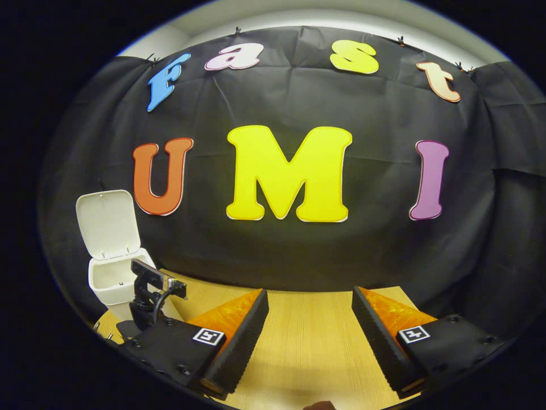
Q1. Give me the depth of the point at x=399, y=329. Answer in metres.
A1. The point at x=399, y=329 sits about 0.057 metres away.

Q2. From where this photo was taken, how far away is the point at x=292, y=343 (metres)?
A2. Roughly 0.443 metres.

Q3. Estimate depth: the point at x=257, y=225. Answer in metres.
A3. About 0.578 metres.

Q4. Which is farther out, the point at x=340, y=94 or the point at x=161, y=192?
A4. The point at x=161, y=192, by depth.

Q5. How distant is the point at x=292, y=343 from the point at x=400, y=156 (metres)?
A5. The distance is about 0.790 metres.

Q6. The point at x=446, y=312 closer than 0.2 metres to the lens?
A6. No.

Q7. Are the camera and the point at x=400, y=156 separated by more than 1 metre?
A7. No.

